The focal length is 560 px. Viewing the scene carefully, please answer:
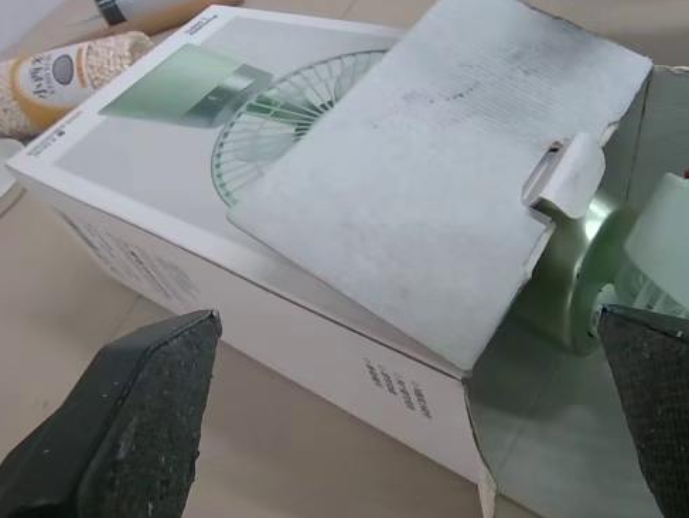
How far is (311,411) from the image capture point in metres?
0.239

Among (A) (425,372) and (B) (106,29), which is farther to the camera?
(B) (106,29)

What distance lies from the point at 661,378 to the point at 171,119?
0.243 m

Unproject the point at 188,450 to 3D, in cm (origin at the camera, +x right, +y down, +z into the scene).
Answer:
(-2.4, 2.9, 8.4)

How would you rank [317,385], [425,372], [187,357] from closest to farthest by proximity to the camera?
1. [187,357]
2. [425,372]
3. [317,385]

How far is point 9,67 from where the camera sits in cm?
44.1

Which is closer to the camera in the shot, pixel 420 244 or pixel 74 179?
pixel 420 244

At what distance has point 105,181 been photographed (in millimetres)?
247

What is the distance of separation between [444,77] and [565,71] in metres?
0.037

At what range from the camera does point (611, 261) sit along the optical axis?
0.514 ft

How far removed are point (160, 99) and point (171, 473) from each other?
0.242m

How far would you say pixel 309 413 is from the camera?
0.782 feet

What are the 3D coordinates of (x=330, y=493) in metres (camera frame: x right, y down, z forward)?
(-0.006, 0.091, 0.213)

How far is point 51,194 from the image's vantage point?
263 millimetres

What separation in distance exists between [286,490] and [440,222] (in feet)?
0.441

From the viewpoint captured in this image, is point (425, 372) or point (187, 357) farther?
point (425, 372)

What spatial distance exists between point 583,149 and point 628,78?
1.49 inches

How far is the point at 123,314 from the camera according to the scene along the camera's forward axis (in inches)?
12.27

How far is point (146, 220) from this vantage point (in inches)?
8.66

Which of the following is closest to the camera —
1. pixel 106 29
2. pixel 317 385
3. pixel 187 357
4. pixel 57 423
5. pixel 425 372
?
pixel 57 423

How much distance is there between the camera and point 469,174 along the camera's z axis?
0.154 meters

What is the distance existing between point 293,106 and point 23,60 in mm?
300

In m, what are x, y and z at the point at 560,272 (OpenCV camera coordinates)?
(0.061, 0.004, 0.154)
